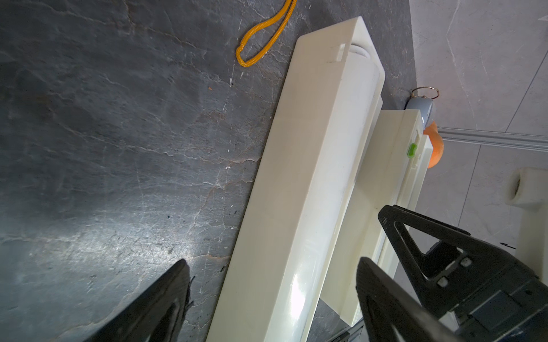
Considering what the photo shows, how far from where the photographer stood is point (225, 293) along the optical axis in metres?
0.186

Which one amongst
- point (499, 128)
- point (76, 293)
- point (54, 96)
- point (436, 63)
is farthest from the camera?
point (499, 128)

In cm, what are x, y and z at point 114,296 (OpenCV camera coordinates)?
(-10.7, 8.4, 12.9)

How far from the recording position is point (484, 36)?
1.409ft

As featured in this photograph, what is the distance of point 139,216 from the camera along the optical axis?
0.130m

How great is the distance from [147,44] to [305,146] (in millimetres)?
124

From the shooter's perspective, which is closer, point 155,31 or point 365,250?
point 155,31

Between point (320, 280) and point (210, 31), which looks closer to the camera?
point (210, 31)

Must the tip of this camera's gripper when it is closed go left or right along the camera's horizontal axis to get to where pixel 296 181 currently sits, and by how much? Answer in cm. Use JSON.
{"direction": "right", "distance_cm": 1.9}

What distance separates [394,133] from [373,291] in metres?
0.306

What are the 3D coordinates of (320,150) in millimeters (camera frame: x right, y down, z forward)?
(37, -9, 150)

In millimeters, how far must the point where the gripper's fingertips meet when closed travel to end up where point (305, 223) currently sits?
63

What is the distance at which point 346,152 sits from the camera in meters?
0.164

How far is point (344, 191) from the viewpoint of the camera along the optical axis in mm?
179

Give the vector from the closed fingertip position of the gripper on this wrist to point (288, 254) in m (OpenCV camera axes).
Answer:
(0.011, 0.016, 0.054)

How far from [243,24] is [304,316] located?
0.248 metres

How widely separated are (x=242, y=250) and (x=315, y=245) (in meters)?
0.069

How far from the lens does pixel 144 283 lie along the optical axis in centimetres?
14.1

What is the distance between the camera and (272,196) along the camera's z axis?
0.563 ft

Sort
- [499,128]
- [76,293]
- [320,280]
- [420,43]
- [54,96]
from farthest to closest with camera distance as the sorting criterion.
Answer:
[499,128], [420,43], [320,280], [76,293], [54,96]

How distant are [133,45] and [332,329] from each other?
631 mm

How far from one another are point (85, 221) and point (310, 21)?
248mm

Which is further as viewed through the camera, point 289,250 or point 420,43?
point 420,43

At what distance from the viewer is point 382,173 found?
12.50 inches

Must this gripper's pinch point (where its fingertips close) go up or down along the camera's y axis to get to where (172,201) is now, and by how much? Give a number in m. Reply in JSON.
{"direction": "up", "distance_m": 0.024}

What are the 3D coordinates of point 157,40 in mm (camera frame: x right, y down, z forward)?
(-72, -71, 118)

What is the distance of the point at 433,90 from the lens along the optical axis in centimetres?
61.2
